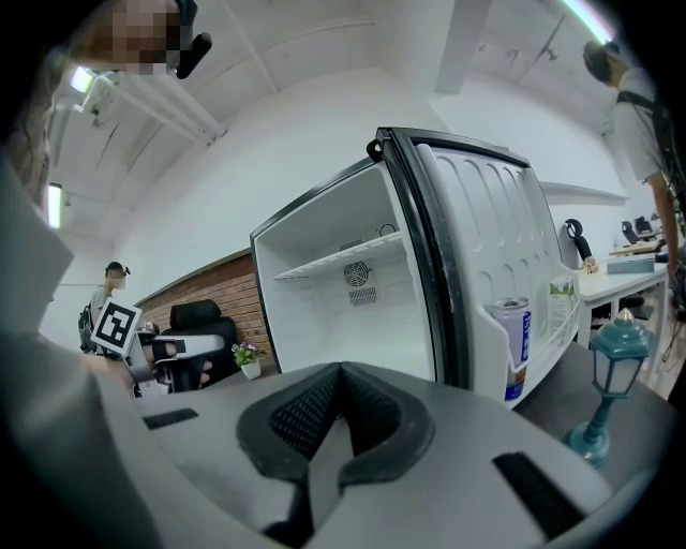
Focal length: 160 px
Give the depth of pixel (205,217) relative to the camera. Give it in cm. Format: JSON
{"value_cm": 104.1}
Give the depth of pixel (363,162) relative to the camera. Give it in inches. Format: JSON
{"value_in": 9.3}
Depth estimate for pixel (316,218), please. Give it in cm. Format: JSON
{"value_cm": 35.6}
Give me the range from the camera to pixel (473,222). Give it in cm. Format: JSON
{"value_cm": 18.3}
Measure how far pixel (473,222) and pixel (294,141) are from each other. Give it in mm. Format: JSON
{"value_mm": 1293}
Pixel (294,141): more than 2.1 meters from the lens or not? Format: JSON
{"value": false}
